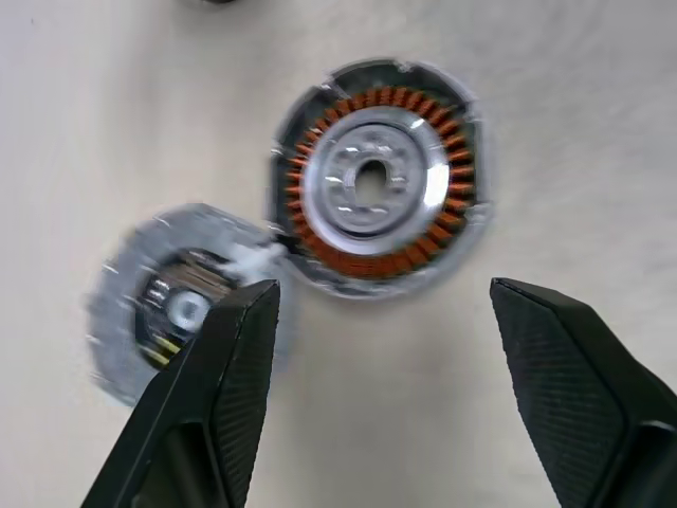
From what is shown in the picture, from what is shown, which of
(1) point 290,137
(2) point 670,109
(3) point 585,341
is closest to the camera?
(3) point 585,341

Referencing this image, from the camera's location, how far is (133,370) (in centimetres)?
16.4

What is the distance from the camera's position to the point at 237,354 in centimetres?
6.8

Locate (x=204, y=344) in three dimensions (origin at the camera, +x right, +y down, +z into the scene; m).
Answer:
(-0.022, 0.015, 0.068)

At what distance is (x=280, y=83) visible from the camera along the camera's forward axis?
18.4cm

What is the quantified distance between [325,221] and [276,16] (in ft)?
0.339

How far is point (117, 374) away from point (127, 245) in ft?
0.173

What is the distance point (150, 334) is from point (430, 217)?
0.119m

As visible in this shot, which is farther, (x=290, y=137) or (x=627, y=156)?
(x=290, y=137)

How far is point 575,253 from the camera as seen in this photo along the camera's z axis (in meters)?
0.131

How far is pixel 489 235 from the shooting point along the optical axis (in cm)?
14.1

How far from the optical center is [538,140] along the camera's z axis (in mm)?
139

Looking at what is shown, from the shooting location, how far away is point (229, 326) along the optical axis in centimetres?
7.2

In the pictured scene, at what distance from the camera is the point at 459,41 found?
0.152 metres

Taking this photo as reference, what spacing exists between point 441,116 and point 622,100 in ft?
0.185

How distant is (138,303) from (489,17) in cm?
17.4

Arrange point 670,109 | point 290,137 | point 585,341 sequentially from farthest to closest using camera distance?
point 290,137, point 670,109, point 585,341

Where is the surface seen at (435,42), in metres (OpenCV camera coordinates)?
(0.036, -0.081, 0.155)

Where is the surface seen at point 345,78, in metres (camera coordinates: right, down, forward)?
(0.003, -0.071, 0.164)

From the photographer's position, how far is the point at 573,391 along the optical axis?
6.7cm

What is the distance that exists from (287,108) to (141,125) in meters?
0.096

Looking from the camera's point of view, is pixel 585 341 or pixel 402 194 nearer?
pixel 585 341
